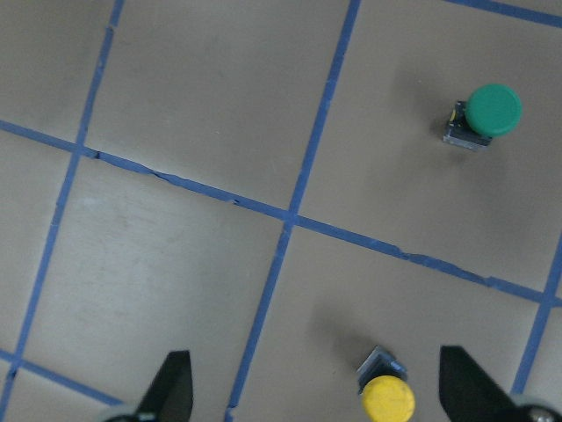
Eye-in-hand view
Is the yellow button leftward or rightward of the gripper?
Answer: right
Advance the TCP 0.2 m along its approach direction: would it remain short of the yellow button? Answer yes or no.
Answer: no
